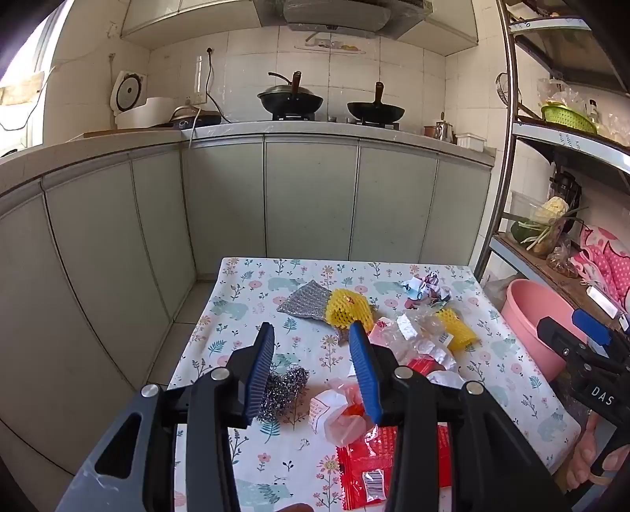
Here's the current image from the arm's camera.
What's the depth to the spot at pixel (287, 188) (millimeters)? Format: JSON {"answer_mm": 1008}
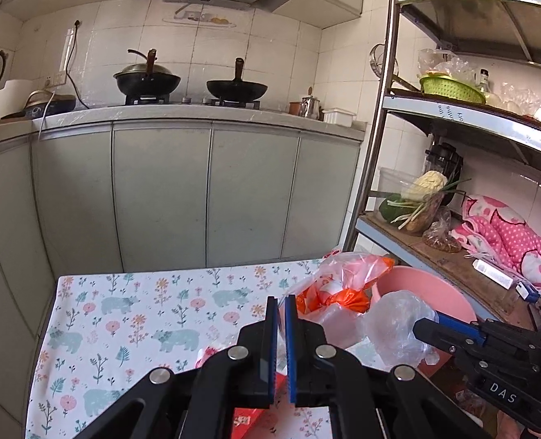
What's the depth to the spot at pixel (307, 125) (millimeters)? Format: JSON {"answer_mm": 1096}
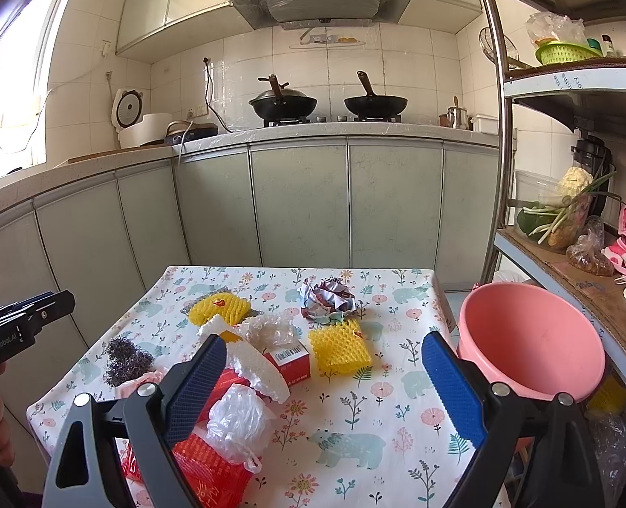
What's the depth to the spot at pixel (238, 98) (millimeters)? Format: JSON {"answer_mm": 1414}
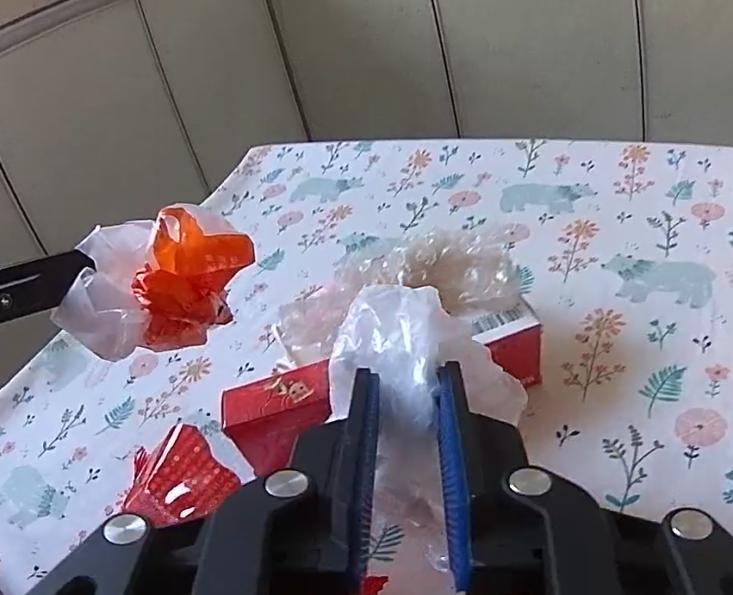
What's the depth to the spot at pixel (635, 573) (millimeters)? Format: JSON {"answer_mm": 64}
